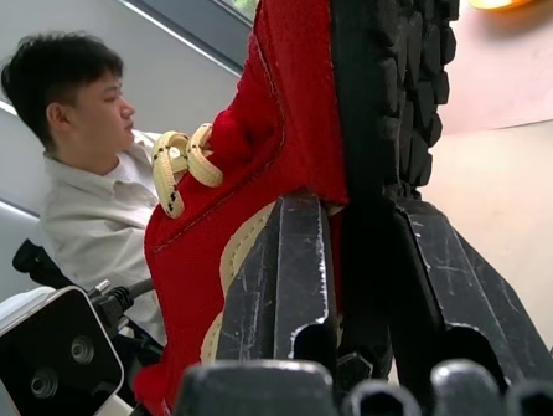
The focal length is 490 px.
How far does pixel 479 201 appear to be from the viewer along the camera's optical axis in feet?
1.147

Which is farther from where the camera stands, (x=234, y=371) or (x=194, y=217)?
(x=194, y=217)

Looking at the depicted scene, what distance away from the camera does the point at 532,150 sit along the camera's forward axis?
0.323 metres

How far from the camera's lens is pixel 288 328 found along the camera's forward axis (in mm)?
62

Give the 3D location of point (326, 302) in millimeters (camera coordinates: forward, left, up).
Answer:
(65, -7, -12)

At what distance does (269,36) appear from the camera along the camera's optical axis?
9.5 centimetres

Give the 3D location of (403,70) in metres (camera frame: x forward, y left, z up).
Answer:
(0.091, -0.024, 0.026)

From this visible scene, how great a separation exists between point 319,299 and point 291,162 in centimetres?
4.5

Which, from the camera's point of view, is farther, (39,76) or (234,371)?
(39,76)

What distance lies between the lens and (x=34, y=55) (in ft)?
2.995

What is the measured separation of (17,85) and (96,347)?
2.973 feet

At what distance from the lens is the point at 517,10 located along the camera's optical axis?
43.9 centimetres

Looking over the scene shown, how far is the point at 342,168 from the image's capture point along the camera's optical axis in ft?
0.294

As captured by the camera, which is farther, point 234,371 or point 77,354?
point 77,354

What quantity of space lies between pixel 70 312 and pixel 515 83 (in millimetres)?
365

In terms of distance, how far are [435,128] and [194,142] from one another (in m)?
0.066

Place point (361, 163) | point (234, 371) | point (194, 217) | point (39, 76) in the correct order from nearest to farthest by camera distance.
point (234, 371) < point (361, 163) < point (194, 217) < point (39, 76)

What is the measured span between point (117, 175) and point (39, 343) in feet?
3.042

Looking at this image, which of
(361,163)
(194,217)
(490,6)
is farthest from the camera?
(490,6)

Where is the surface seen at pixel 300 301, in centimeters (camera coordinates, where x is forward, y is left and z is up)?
(6.5, -0.3, -1.2)

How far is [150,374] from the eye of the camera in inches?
7.23

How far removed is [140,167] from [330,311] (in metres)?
1.068

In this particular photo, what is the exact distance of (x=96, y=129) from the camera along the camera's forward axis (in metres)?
0.976
